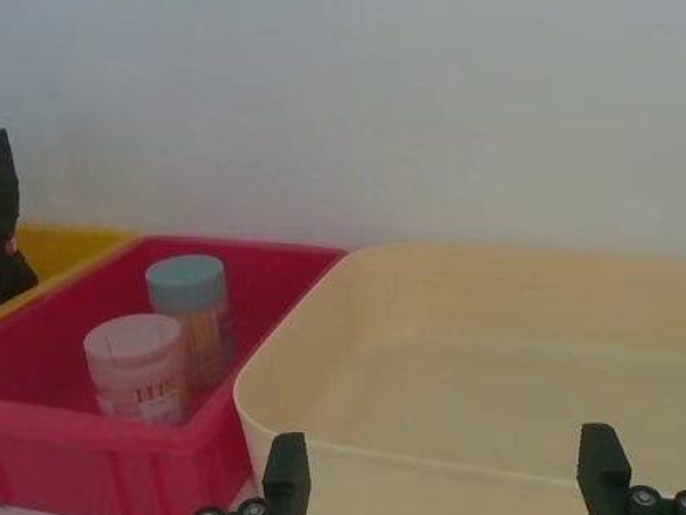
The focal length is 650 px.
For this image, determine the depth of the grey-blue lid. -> ~16.2 in
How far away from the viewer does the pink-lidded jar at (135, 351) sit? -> ~13.1 in
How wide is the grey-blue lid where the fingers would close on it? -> ~1.9 in
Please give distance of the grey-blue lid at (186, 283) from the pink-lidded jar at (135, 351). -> ~3.4 in
